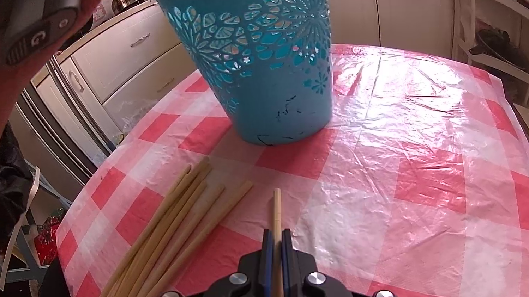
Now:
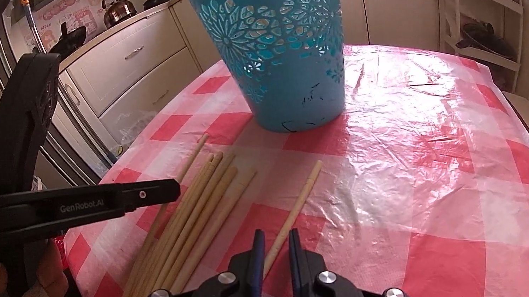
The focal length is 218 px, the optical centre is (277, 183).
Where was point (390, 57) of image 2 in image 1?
[393, 62]
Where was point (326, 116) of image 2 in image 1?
[306, 131]
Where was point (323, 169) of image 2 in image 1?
[290, 193]
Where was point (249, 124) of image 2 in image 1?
[229, 133]
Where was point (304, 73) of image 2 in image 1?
[277, 85]
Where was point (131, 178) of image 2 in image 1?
[116, 179]
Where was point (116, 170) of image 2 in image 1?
[105, 168]
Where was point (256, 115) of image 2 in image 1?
[233, 124]
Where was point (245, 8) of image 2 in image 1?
[207, 16]
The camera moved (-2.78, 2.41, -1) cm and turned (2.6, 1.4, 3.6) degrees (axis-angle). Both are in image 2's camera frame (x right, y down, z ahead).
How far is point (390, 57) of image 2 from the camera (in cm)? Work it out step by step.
Match in image 1: (393, 62)
Lens distortion: too large to triangulate
Depth ~ 25.4 cm
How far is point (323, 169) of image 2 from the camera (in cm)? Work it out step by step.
Match in image 1: (290, 193)
Lens distortion: small
Corrected for the turn = (290, 193) rotated by (-2.6, -1.4, -3.6) degrees = (286, 202)
Disparity in x = 286 - 323 = -37 px
Pixels from centre = 286 - 277 = 9 px
Depth = (focal length * move right - pixels from centre * move ahead) / disparity = (218 * (-2.78) - 9 * (-1)) / (-37) = (-606.04 - (-9)) / (-37) = -597.04 / (-37) = 16.1 cm
